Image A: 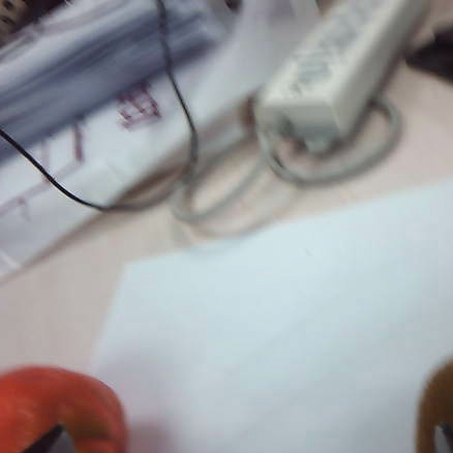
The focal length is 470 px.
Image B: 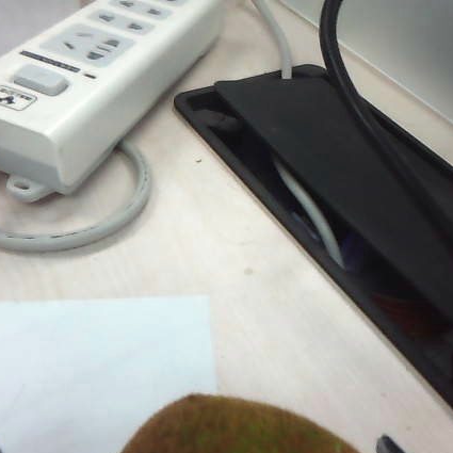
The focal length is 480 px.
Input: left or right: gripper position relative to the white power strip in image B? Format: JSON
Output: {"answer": "right"}
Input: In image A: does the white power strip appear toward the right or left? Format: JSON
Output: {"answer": "right"}
